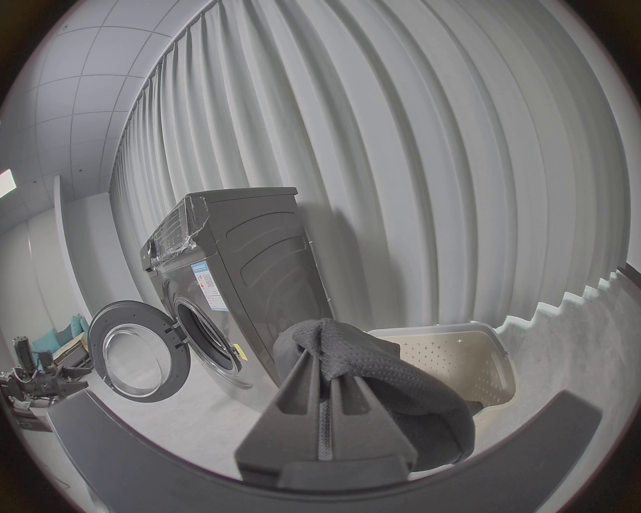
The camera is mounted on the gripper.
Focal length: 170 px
(1) Where along the depth axis is point (337, 272), counting from the camera? No need to be exact.
Solution: 32 in.
(2) Where along the depth axis is point (351, 245), counting from the camera? No need to be exact.
Solution: 30 in.
(3) Where along the depth axis is point (193, 284), counting from the camera? No need to be exact.
Solution: 13 in.
(4) Where along the depth axis is point (286, 219), counting from the camera? No need to be exact.
Solution: 21 in.
(5) Where along the depth axis is point (207, 128), counting from the camera? No need to be exact.
Solution: 33 in.
